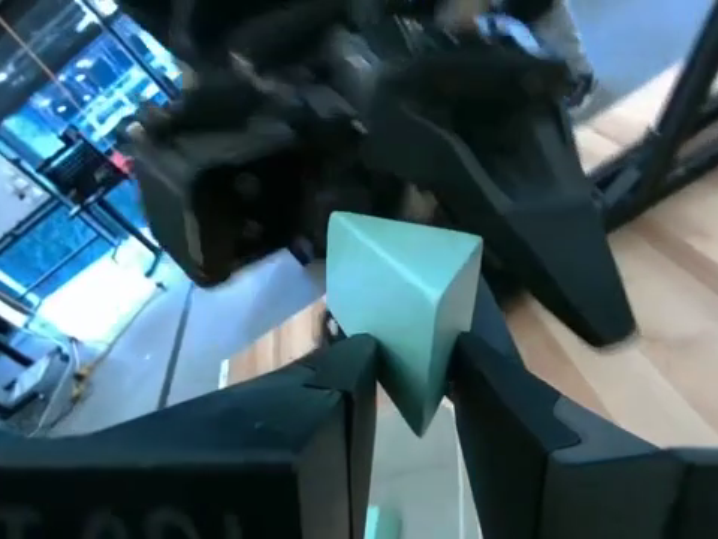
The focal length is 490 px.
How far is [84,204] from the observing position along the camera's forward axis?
4065 millimetres

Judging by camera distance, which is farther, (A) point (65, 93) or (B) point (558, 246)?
(A) point (65, 93)

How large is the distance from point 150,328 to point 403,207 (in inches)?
143.93

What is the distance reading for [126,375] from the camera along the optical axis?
123.93 inches

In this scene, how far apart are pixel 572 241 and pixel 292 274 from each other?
2675 millimetres

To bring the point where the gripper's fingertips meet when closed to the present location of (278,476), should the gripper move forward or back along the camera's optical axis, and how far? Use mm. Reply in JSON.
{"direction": "back", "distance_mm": 73}

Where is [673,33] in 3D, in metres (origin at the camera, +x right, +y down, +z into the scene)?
(1.425, -1.066, 2.158)

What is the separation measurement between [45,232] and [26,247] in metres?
0.234

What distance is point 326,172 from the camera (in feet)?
0.551

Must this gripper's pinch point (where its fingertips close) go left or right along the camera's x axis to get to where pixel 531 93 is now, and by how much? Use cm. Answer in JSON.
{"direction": "right", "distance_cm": 3.7}

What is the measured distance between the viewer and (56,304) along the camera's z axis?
187.29 inches

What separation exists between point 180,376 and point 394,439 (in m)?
2.572

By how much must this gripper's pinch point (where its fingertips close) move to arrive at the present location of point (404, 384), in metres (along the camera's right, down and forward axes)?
(-0.002, 0.003, -0.009)

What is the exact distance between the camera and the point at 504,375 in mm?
82

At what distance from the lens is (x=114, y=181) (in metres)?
4.004

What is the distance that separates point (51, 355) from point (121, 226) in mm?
1266

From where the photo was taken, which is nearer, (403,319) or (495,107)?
(403,319)

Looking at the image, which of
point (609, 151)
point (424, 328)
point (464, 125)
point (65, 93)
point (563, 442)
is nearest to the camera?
point (563, 442)

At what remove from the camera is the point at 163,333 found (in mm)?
3259

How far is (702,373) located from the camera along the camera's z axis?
0.317m

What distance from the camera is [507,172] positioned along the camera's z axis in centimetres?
12.9

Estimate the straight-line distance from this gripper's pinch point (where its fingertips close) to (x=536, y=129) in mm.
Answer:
75

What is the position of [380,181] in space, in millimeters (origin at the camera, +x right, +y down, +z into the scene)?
(7, -30, 166)

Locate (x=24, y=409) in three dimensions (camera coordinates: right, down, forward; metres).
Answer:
(-2.398, 1.004, 3.473)

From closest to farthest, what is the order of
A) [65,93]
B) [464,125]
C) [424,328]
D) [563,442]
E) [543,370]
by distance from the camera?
[563,442] < [424,328] < [464,125] < [543,370] < [65,93]

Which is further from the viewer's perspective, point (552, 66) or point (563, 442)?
point (552, 66)

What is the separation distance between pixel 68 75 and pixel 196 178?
4763 millimetres
